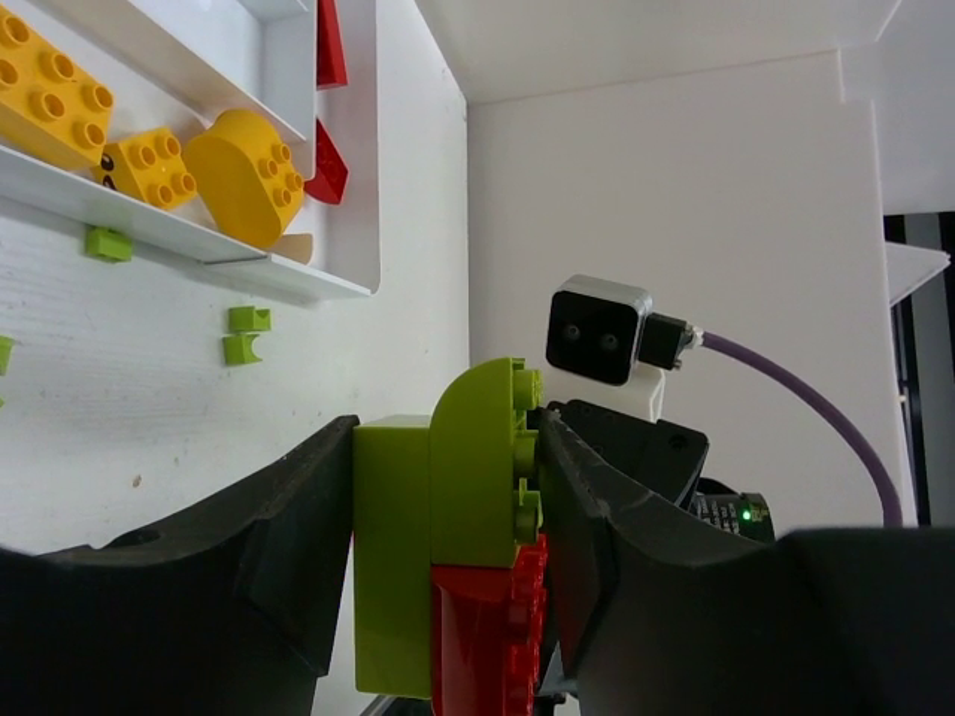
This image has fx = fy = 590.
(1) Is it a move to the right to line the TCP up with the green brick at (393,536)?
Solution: no
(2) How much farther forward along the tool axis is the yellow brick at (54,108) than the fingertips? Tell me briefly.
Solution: 11.7 centimeters or so.
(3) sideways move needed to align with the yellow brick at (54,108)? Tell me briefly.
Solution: Around 14.3 centimeters to the left.
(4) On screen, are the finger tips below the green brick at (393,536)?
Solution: No.
